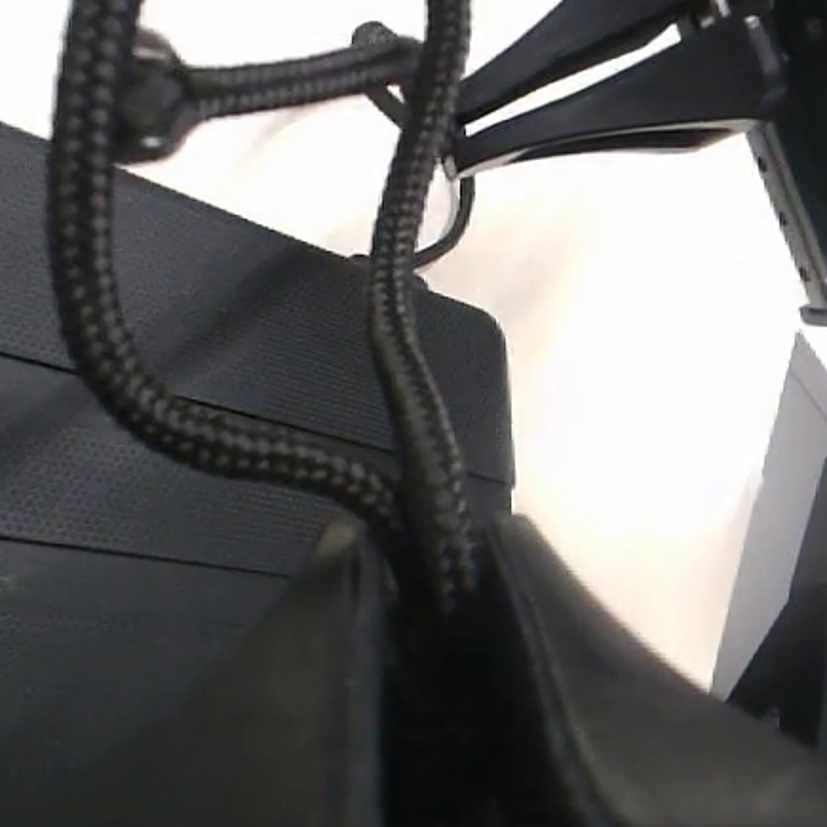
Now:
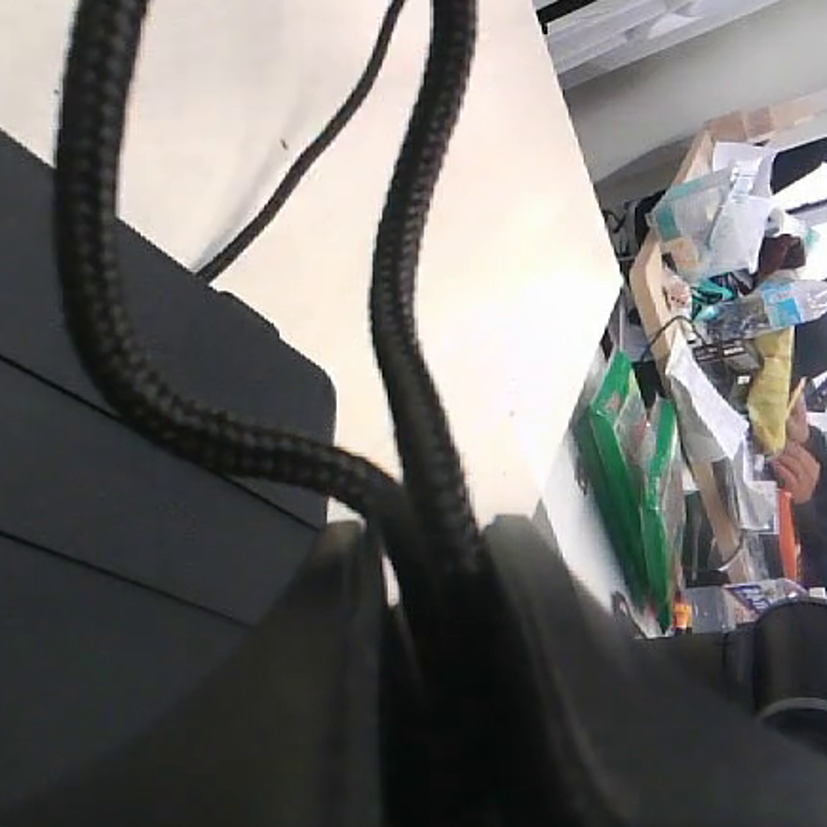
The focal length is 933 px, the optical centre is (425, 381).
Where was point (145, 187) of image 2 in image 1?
[270, 129]
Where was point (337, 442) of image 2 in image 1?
[531, 336]
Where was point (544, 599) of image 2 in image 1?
on the gripper
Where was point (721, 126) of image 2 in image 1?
out of view
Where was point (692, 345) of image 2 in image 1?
out of view
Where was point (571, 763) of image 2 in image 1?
on the gripper
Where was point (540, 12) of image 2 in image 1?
out of view
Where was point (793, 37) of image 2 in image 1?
out of view
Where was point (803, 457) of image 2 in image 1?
out of view
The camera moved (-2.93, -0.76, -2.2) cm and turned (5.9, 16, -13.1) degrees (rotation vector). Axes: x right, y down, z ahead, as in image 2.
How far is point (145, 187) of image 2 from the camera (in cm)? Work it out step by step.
In image 1: (270, 129)
Lens distortion: small
With the camera's turn undone = (270, 129) rotated by (-5.9, -16, 13.1) degrees = (48, 153)
Disparity in x = 48 − 145 = -97 px
Pixels from centre = 48 − 425 = -377 px
Depth = (focal length × move right − pixels from centre × move ahead) ÷ disparity = (933 × (-2.93) − (-377) × (-2.2)) ÷ (-97) = (-2733.69 − 829.4) ÷ (-97) = -3563.09 ÷ (-97) = 36.7 cm
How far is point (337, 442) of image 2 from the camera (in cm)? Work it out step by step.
In image 1: (531, 336)
Lens distortion: small
With the camera's turn undone = (531, 336) rotated by (-5.9, -16, 13.1) degrees = (267, 427)
Disparity in x = 267 − 337 = -70 px
Pixels from centre = 267 − 425 = -158 px
Depth = (focal length × move right − pixels from centre × move ahead) ÷ disparity = (933 × (-2.93) − (-158) × (-2.2)) ÷ (-70) = (-2733.69 − 347.6) ÷ (-70) = -3081.29 ÷ (-70) = 44.0 cm
